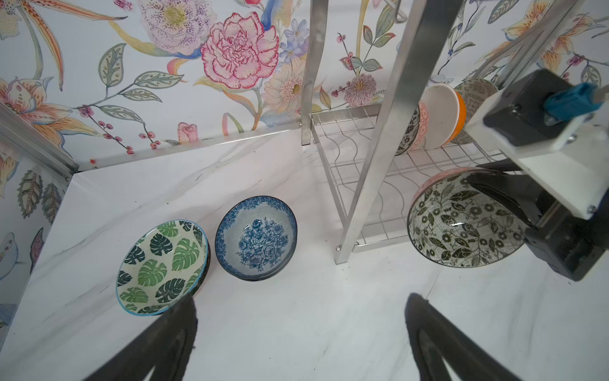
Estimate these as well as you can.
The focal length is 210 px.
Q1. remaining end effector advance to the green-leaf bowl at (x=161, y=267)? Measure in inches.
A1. 7.0 in along the approach axis.

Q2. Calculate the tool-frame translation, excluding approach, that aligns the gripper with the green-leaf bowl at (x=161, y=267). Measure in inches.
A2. The in-plane displacement from the gripper axis to the green-leaf bowl at (x=161, y=267) amounts to 8.4 in to the left and 6.5 in down.

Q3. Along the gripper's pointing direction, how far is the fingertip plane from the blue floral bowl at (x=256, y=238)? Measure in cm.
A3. 21.0 cm along the approach axis.

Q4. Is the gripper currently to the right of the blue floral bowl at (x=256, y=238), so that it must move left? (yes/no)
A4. yes

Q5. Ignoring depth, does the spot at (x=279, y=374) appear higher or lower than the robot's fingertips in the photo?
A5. The spot at (x=279, y=374) is lower in the photo.

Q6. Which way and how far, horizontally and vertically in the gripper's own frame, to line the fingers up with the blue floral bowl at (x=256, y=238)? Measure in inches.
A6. It's 2.9 in to the left and 5.5 in down in the gripper's frame.

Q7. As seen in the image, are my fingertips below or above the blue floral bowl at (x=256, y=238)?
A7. In the image, the fingertips are below the blue floral bowl at (x=256, y=238).

